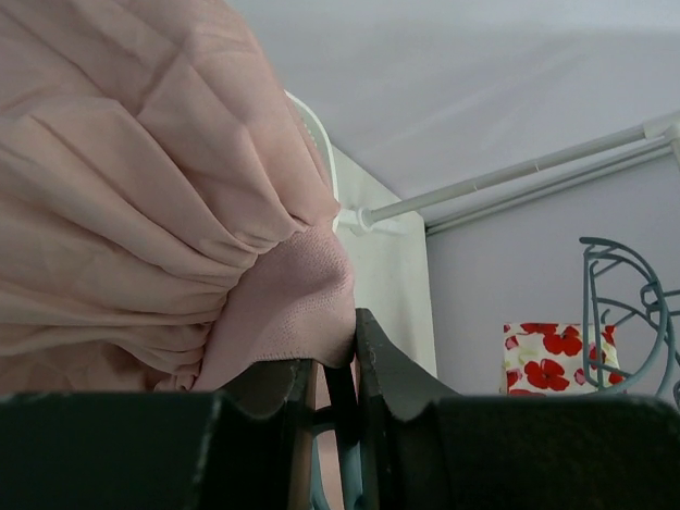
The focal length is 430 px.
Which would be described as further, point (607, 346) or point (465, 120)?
point (465, 120)

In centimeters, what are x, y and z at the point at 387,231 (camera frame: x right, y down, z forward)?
(10.5, -5.4, 93.4)

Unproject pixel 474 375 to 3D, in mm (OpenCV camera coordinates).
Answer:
(309, 277, 967)

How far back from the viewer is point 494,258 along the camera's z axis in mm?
1037

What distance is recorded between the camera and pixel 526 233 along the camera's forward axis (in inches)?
39.56

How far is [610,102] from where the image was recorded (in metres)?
0.763

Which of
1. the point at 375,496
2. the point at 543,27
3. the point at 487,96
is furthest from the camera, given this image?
the point at 487,96

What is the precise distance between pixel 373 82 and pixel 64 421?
770mm

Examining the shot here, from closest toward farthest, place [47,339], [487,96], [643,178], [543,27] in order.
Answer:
1. [47,339]
2. [543,27]
3. [487,96]
4. [643,178]

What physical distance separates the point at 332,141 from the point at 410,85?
0.205 m

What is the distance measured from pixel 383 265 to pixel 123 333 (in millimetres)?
753

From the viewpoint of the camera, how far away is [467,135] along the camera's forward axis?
0.852m

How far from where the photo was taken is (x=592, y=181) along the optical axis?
0.943 meters

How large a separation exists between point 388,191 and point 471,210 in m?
0.245

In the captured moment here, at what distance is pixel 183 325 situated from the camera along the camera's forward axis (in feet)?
0.520

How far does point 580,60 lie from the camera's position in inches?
26.79

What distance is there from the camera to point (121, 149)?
137 millimetres

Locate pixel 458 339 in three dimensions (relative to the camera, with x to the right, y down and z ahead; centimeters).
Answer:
(28.7, 20.5, 102.2)

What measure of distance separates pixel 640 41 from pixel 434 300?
2.206ft

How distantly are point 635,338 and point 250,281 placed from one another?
2.477ft

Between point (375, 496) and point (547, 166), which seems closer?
point (375, 496)

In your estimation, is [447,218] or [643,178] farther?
[447,218]

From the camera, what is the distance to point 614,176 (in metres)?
0.917
